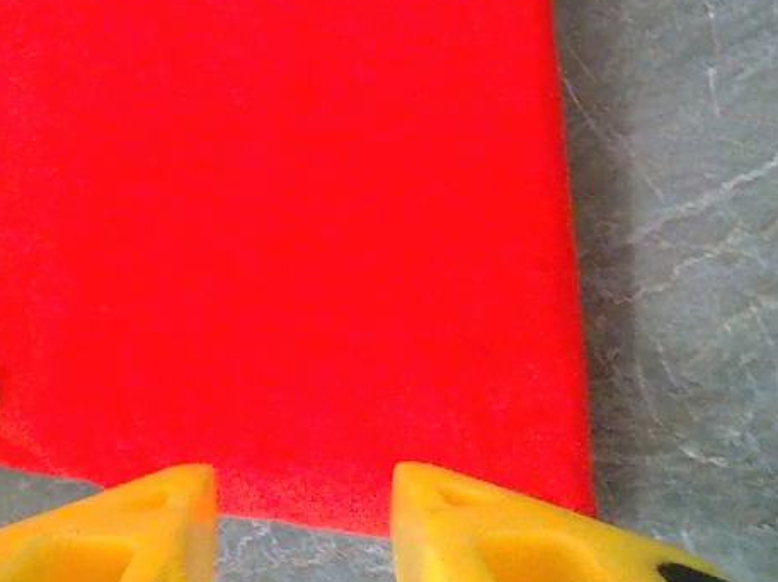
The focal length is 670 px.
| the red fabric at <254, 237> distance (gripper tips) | 9.7 cm |
